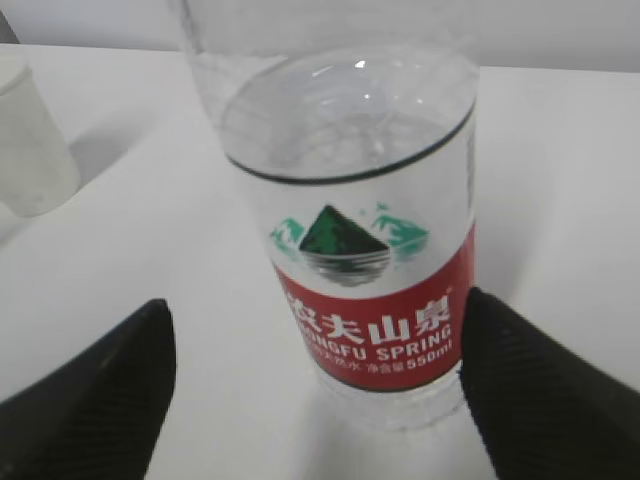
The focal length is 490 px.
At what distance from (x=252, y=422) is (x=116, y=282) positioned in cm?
12.9

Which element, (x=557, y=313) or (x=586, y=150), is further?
(x=586, y=150)

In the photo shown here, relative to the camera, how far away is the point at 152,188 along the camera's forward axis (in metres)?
0.345

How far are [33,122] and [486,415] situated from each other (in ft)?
1.091

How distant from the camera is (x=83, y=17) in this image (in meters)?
0.606

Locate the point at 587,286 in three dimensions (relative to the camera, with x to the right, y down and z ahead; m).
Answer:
(0.114, 0.028, 0.213)

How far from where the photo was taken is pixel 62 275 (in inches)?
11.62

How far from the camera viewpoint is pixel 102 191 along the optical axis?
1.167ft

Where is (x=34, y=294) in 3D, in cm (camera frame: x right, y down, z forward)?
(-16.7, 4.2, 28.7)

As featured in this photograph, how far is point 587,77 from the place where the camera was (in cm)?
32.9

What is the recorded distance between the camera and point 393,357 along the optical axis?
15.2 cm

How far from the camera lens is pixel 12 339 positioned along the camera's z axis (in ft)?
0.865

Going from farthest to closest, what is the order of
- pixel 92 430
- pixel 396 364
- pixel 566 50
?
pixel 566 50 → pixel 396 364 → pixel 92 430

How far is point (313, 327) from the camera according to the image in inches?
6.10

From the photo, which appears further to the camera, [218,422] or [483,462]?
[218,422]

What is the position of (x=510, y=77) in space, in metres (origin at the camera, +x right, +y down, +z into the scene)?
(0.133, -0.102, 0.350)

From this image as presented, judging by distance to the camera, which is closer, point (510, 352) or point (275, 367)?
point (510, 352)

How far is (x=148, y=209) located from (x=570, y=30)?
314 mm

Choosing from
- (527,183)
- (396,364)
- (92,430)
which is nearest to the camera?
(92,430)

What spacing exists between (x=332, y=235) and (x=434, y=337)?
5.5 cm

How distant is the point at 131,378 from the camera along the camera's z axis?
0.089m

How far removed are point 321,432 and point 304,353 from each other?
0.037 m

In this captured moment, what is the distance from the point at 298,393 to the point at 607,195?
18.1 cm
